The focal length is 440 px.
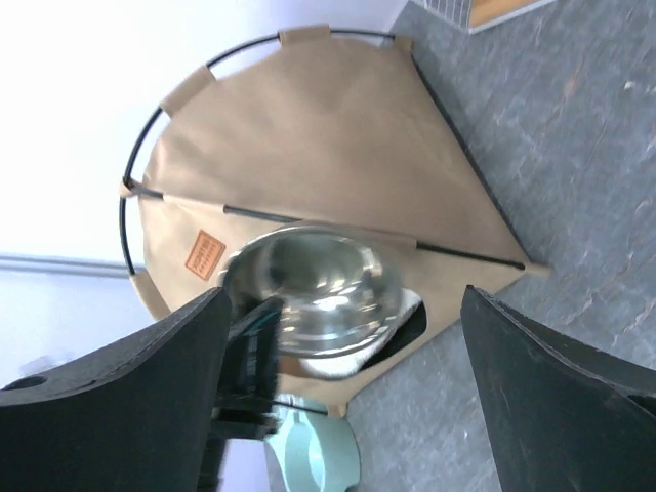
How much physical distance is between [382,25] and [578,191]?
0.453 meters

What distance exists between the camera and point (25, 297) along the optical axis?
93.5cm

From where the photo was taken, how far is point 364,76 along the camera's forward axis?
0.543m

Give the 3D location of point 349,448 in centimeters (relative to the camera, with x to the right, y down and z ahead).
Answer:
(3.1, 29.5, 64.0)

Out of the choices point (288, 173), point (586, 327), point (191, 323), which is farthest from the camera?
point (288, 173)

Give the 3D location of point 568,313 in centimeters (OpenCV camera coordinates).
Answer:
(22.2, 6.2, 39.4)

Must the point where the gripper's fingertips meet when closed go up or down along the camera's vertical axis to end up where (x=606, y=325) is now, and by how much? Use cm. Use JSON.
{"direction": "down", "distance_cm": 5.0}

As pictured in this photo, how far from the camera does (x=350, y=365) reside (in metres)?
0.577

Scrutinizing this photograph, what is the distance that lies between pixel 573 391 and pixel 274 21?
0.705 m

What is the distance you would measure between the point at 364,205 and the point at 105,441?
37.5 cm

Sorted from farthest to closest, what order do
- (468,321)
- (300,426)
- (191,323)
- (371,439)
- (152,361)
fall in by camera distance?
(300,426), (371,439), (468,321), (191,323), (152,361)

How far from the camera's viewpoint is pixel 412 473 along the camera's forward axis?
54.1 centimetres

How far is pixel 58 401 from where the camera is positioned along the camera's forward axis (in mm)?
64

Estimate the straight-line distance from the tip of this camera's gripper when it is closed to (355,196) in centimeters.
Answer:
30.4

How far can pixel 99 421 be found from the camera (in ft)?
0.241

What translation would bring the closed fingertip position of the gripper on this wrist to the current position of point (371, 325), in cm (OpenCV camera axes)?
(3.0, 4.7, 21.2)

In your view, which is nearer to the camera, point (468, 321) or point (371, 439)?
point (468, 321)

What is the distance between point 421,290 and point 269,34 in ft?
1.575

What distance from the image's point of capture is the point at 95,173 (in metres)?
0.832

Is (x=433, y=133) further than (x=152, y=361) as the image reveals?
Yes

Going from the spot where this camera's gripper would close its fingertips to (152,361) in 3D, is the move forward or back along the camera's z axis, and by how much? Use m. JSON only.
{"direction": "back", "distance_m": 0.057}

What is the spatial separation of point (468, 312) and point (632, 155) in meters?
0.324

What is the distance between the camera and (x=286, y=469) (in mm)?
714

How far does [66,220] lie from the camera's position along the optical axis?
0.913 metres

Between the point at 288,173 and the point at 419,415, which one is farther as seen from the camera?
the point at 419,415

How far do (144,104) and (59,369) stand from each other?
0.740 metres

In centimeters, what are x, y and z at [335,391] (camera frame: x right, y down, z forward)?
(1.2, 20.3, 61.6)
